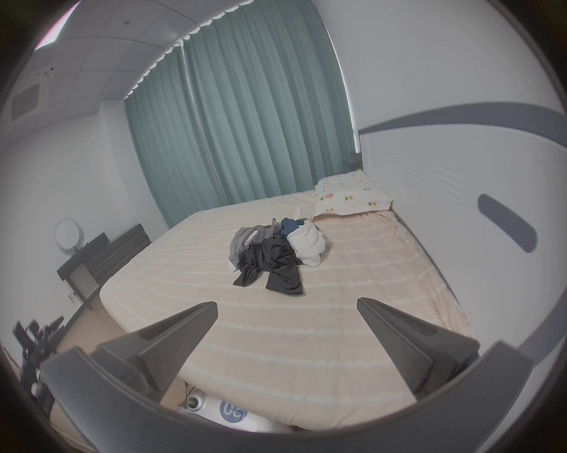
Looking at this photo, what's the depth of pixel (150,257) (cm)? Roughly is fine. approximately 98 centimeters
Which is at less depth: pixel (151,264) or pixel (327,268)? pixel (327,268)
the depth at pixel (258,95) (cm)? Roughly is fine. approximately 131 centimeters
Checking: how far is pixel (267,191) from my camera right now (cm)? Roughly is fine. approximately 187 centimeters
What is the direct line distance between pixel (150,257) and pixel (327,268) (cm)? Roughly is fine. approximately 131 centimeters
Is pixel (410,255) nearer than 89 centimeters to the camera or not? yes
What's the distance from my viewpoint to pixel (211,193) (cm)? Roughly is fine. approximately 205 centimeters
